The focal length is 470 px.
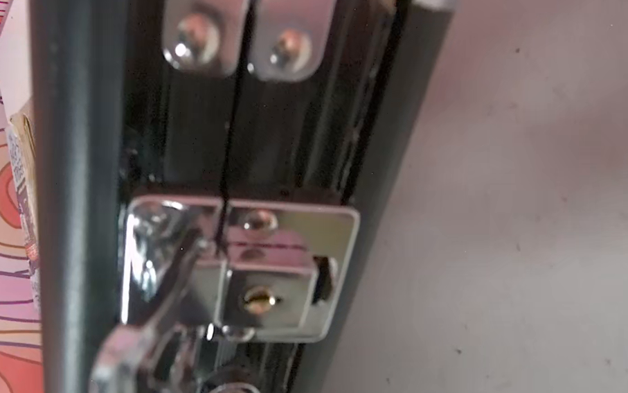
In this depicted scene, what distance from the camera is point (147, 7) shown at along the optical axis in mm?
63

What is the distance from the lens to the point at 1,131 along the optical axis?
58.7 centimetres

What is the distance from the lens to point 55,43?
6.1 cm

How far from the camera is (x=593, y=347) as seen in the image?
0.157 metres

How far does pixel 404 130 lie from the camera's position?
8.3 centimetres

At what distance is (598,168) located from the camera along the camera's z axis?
0.489 ft
